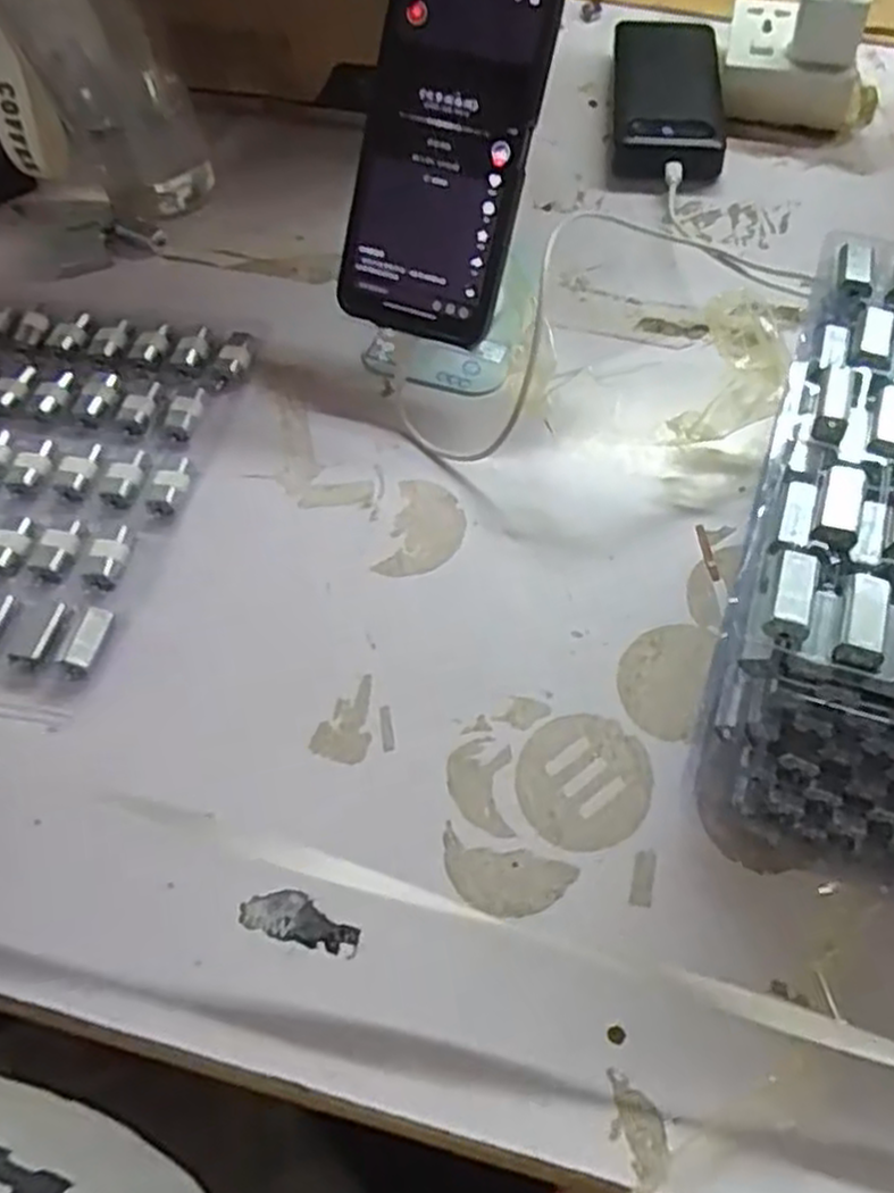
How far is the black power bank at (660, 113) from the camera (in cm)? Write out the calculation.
Edge pixels: (660, 20), (660, 182)
True size ≈ 11.2 cm
Apparent size = 182 - 20 = 162 px
Focal length ≈ 860 px
Distance = focal length * true size / apparent size = 860 * 11.2 / 162 = 59.5 cm
